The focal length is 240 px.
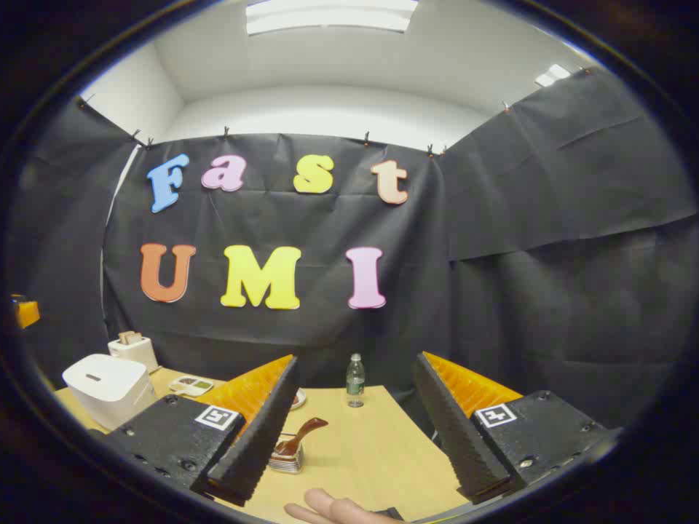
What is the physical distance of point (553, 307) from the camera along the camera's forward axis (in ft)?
1.729

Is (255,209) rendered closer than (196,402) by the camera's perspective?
No

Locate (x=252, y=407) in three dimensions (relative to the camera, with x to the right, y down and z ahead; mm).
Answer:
(-45, 74, 79)

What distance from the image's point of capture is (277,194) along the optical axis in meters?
1.023

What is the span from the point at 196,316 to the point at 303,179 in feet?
2.881

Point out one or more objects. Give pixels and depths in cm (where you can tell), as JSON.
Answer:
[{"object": "chopstick holder", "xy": [286, 461]}, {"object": "wooden spoon", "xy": [303, 432], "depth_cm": 33.0}, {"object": "green-capped bottle", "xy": [355, 380], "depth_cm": 65.9}, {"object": "cooker", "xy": [107, 386]}]

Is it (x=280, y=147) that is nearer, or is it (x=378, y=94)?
(x=280, y=147)

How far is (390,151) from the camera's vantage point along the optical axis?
1.165m

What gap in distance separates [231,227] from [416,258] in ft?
2.885

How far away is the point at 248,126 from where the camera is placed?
1033 millimetres

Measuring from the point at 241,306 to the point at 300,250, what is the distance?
383mm

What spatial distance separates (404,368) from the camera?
3.254 ft

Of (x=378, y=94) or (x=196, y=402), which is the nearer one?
(x=196, y=402)

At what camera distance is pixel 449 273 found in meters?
1.069

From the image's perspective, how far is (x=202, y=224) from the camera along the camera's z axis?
0.912 metres

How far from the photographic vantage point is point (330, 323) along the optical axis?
953 millimetres

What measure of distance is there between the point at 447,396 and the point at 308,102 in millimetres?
2101

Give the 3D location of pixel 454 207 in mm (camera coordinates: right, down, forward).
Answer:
(524, -310, 1057)
